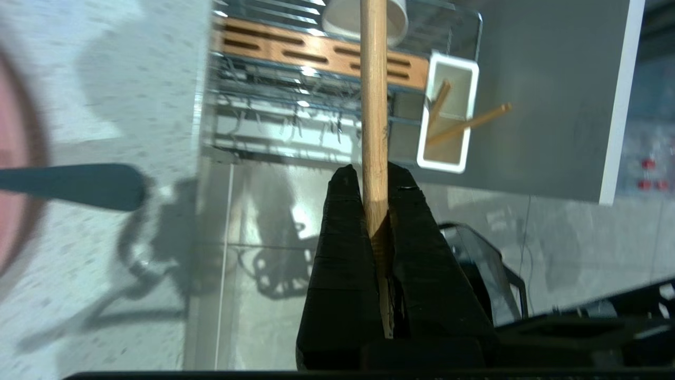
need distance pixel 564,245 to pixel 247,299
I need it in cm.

112.0 centimetres

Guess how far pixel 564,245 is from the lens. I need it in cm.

121.9 centimetres

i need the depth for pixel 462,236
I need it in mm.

882 millimetres

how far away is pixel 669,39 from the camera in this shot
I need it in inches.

24.0 inches

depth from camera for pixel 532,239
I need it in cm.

120.8 centimetres

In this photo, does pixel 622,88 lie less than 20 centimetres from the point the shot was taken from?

nope

